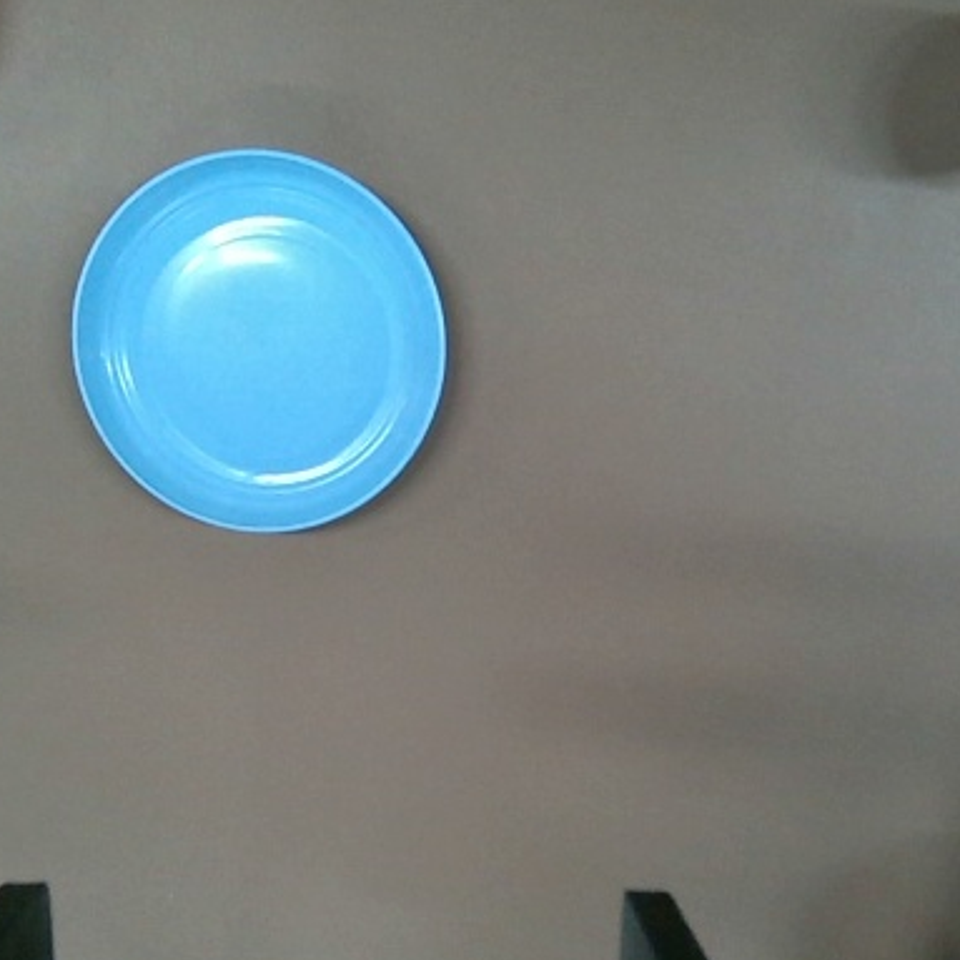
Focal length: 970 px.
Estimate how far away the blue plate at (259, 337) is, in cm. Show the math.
True size ~ 19.9 cm
Opposite edges: (259, 151), (259, 532)
Apparent size = 532 - 151 = 381 px
Distance = focal length * true size / apparent size = 970 * 19.9 / 381 = 50.7 cm
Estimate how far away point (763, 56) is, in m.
0.488
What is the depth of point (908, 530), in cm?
54.5
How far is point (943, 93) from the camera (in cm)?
48.9
